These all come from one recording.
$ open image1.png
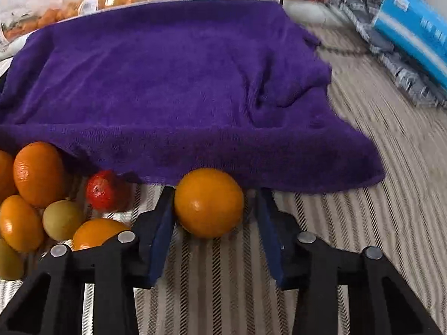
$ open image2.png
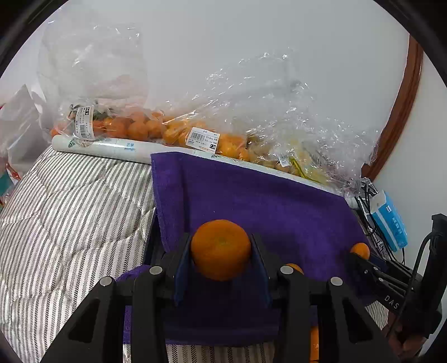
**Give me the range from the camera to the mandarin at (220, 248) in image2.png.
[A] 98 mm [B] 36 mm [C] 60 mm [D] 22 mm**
A

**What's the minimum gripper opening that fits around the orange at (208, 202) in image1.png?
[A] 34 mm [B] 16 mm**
A

